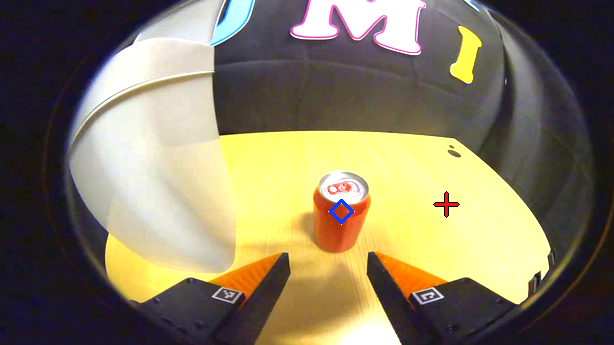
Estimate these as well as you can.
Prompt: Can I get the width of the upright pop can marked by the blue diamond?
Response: 6.0 cm

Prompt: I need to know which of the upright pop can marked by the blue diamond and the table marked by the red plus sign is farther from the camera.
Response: the table

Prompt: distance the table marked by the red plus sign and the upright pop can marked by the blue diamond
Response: 28.7 cm

